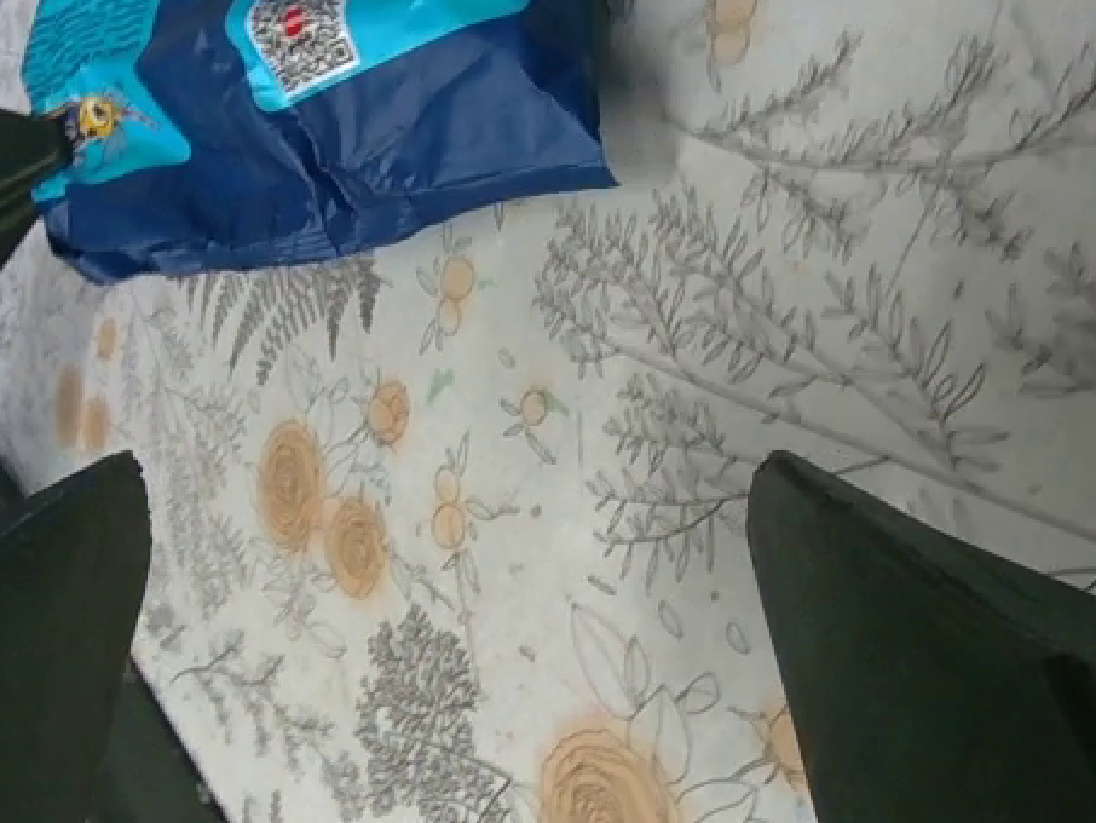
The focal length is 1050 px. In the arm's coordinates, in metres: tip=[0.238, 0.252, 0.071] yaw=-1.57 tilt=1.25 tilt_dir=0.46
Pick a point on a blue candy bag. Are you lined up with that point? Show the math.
Blue candy bag: at (310, 56)
Going straight down, the gripper lands at: (747, 476)
Offset right in the picture ≈ -0.069 m
Offset up in the picture ≈ 0.091 m
Picture right, in the arm's axes = (cos(yaw), sin(yaw)) = (cos(-1.57), sin(-1.57)) = (0.001, -1.000)
Picture up, in the arm's axes = (-sin(yaw), cos(yaw)) = (1.000, 0.001)
Move = offset right * picture right + offset up * picture up = -0.069 * (0.001, -1.000) + 0.091 * (1.000, 0.001) = (0.091, 0.069) m
New position = tip + move = (0.238, 0.252) + (0.091, 0.069) = (0.329, 0.321) m
Distance to move = sqrt(0.091^2 + 0.069^2) = 0.114 m
Lined up (within 0.02 m)? 0.114 >= 0.02, so no
